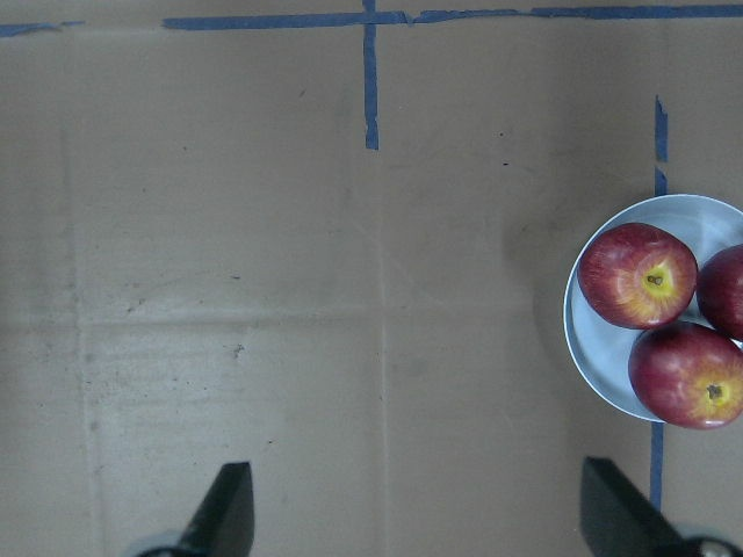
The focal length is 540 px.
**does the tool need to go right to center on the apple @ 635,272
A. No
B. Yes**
B.

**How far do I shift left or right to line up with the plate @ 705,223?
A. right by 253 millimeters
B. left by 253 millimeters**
A.

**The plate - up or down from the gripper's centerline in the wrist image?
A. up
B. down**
A.

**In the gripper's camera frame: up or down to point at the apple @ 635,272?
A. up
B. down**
A.

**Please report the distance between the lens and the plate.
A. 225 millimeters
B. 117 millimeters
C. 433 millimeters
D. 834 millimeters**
C.

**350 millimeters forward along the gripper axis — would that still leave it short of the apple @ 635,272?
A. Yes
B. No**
B.

